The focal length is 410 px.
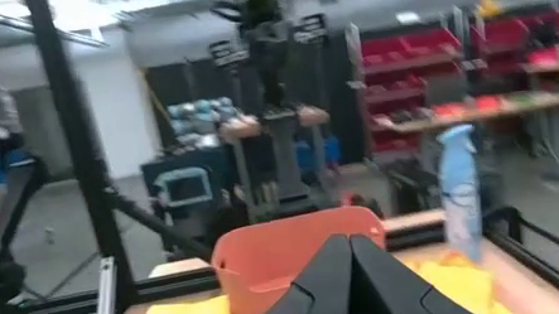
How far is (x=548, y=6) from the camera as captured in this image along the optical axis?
4.270m

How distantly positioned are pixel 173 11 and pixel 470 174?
4539mm

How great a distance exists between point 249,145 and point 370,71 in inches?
79.80

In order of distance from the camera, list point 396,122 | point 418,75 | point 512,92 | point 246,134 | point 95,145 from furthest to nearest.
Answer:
point 418,75 > point 512,92 > point 396,122 > point 246,134 > point 95,145

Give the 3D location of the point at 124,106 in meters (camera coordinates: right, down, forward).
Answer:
(-1.771, -0.573, 4.903)

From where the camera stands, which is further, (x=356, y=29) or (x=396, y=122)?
(x=356, y=29)

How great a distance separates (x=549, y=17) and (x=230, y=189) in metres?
3.921

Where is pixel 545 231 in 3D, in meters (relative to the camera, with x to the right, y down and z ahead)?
(1.781, 0.496, 2.563)

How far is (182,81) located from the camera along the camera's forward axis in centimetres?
450.5

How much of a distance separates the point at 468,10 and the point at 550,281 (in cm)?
457.4

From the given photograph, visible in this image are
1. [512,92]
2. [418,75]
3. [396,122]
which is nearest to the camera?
[396,122]

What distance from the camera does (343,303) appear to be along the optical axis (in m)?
0.067

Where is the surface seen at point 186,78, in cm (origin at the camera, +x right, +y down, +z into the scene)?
(-97.9, -82.5, 449.7)

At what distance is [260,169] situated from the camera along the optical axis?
2.882 meters

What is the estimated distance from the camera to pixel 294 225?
0.744 meters

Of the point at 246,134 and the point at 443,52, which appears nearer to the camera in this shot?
the point at 246,134

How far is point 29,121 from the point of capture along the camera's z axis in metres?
4.658

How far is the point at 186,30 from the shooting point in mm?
4670

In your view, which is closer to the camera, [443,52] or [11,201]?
[11,201]

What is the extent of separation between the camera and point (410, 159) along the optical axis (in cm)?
396.7

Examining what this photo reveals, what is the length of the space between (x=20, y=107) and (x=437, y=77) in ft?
14.543

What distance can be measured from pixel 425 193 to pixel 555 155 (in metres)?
2.098

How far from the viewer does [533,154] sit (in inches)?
165.30
